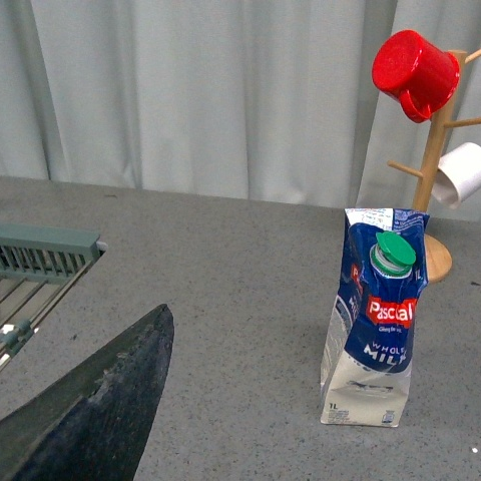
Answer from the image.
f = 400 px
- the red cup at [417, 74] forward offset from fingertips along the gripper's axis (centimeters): 36.1
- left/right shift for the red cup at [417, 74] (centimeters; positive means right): 11.0
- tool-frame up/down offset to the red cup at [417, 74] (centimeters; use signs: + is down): -1.6
